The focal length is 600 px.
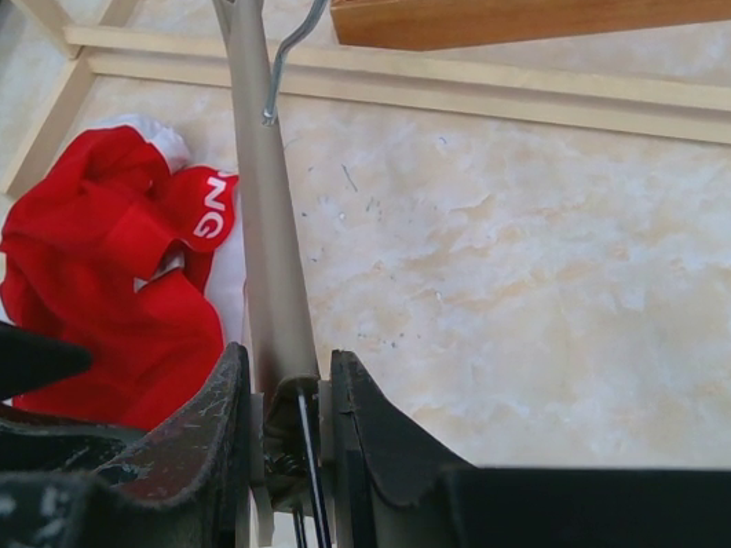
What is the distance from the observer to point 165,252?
1.144ft

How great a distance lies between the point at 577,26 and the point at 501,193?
127 mm

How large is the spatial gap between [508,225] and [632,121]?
9.4 centimetres

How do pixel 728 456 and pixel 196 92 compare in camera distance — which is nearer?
pixel 728 456

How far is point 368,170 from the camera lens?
40.1 centimetres

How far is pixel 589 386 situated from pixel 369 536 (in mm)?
276

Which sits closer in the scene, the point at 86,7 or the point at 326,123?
the point at 326,123

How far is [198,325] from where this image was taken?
356 millimetres

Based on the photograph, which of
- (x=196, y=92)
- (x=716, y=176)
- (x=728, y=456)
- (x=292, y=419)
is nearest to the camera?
(x=292, y=419)

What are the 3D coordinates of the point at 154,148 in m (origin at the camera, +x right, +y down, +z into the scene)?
(-0.143, -0.085, 0.393)

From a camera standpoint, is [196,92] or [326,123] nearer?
[326,123]

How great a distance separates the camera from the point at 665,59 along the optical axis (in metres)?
0.387

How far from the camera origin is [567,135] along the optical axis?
14.98 inches

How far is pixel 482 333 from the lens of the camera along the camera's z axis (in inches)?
13.54

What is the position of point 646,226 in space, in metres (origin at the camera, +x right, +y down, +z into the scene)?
(0.159, -0.027, 0.349)

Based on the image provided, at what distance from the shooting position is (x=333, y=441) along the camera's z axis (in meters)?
0.118

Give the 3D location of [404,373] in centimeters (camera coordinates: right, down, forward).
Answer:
(2.1, 5.7, 34.4)

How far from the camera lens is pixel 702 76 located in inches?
14.89

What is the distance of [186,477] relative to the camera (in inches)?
2.81

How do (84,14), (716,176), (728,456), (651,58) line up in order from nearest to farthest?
(728,456)
(716,176)
(651,58)
(84,14)

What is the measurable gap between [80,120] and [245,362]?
0.430 meters

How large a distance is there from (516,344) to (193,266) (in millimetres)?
207

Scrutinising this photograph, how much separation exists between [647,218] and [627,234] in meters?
0.015
